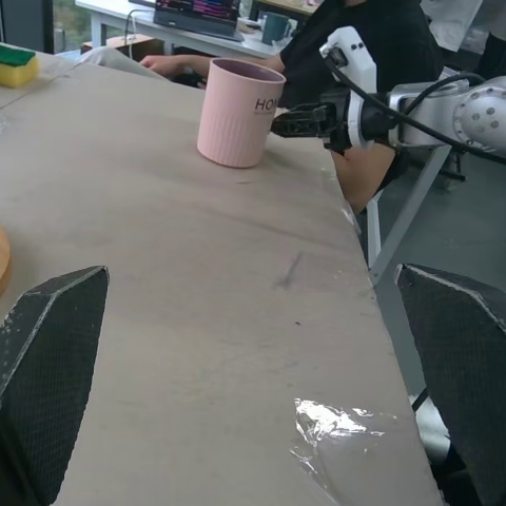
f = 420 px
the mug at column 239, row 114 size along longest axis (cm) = 11.2
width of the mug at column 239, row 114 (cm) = 7.0
